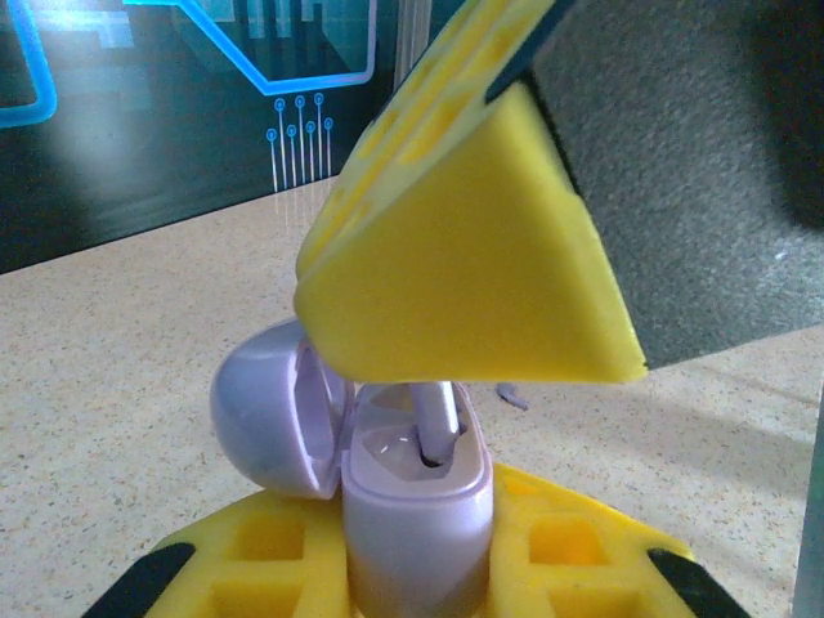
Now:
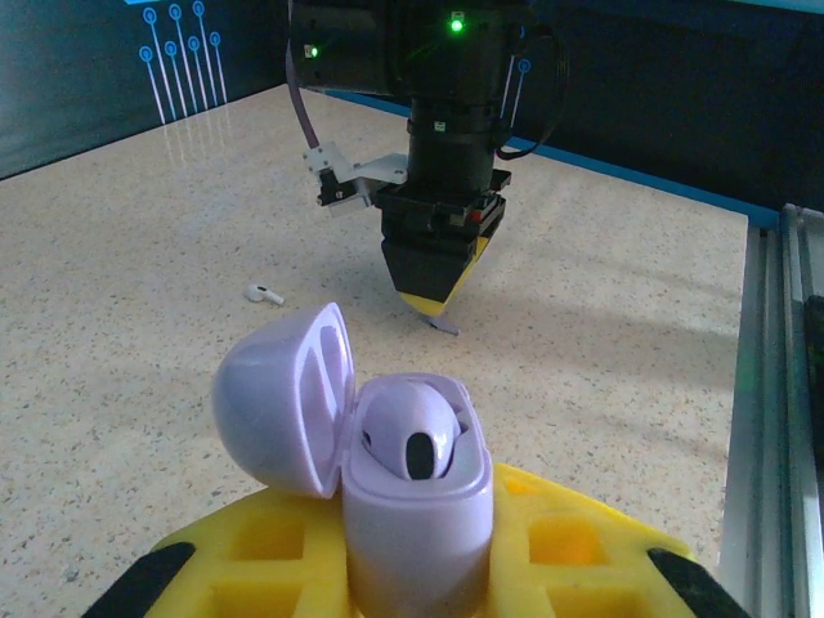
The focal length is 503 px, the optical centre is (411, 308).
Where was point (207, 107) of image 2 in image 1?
[314, 179]
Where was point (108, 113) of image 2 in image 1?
[233, 182]
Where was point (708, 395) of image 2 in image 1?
[778, 500]
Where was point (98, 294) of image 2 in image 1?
[213, 337]
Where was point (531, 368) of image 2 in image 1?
[595, 450]
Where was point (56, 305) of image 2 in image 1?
[178, 343]
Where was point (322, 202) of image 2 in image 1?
moved
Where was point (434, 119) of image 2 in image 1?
moved
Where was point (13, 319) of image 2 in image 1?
[145, 351]
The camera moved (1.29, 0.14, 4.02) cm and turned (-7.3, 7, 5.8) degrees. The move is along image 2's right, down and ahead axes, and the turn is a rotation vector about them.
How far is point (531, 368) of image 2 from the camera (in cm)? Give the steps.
Match in image 1: (595, 450)
Lens distortion: small
Corrected for the turn = (595, 450) rotated by (7.3, -7, -5.8) degrees = (534, 364)
Parallax in y = 364 - 368 = -4 px, too small to triangulate
Depth ≈ 37.0 cm
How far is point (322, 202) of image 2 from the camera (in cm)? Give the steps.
Match in image 1: it moved, so can't triangulate
Depth ≈ 35.9 cm
